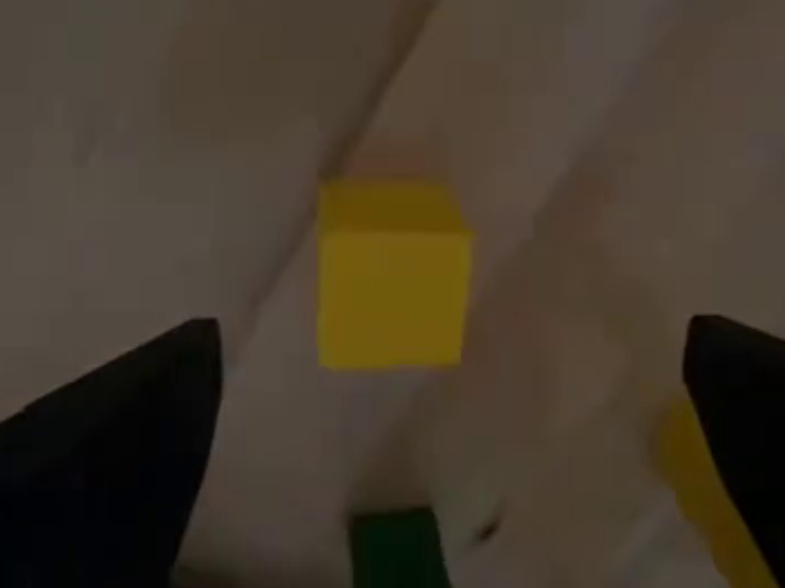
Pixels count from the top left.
width of the yellow cube at pixel 396,238 in scene - 2.8 centimetres
the yellow cube at pixel 396,238 distance to camera - 13.5 centimetres
true distance the yellow block at pixel 685,454 to the yellow cube at pixel 396,238 - 11.3 centimetres
